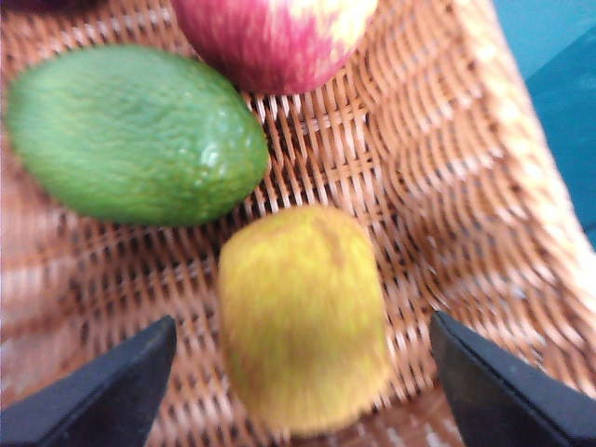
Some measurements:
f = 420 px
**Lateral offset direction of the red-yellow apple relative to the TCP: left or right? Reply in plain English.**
In the photo, the red-yellow apple is found to the left of the gripper.

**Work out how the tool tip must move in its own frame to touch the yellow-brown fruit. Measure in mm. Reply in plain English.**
My fingers reach the yellow-brown fruit once I move 2 mm to the left, 2 mm up and 1 mm back.

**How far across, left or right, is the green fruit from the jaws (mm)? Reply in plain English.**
The lateral offset of the green fruit from the gripper fingertips is 50 mm to the left.

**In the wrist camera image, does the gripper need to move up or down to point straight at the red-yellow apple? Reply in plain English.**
In my own camera frame, to point at the red-yellow apple I have to go up.

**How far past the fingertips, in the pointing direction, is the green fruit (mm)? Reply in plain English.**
Moving straight along its axis, the tool tip reaches the level of the green fruit after 19 mm.

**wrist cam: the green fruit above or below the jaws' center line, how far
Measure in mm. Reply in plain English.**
According to the wrist camera, the green fruit sits relative to the claw's center line at 52 mm up.

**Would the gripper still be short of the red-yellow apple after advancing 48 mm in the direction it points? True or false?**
false

